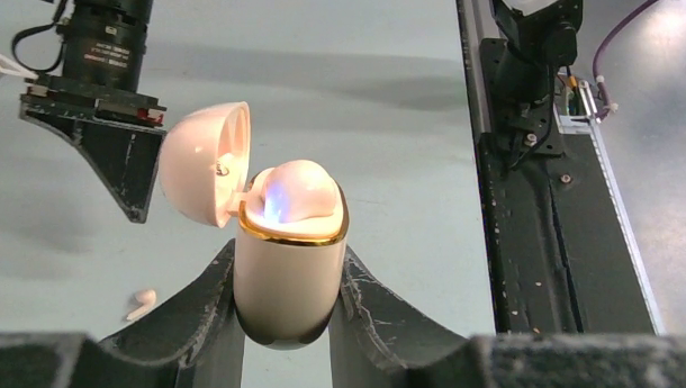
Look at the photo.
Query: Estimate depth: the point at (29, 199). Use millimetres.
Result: Maybe 478mm.
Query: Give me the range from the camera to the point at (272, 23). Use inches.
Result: Close to 26.7in.
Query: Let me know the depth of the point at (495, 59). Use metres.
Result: The depth is 0.620m.
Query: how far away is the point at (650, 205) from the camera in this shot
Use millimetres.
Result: The depth is 507mm.
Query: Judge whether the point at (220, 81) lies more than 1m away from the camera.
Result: no
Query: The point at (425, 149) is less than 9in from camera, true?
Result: no
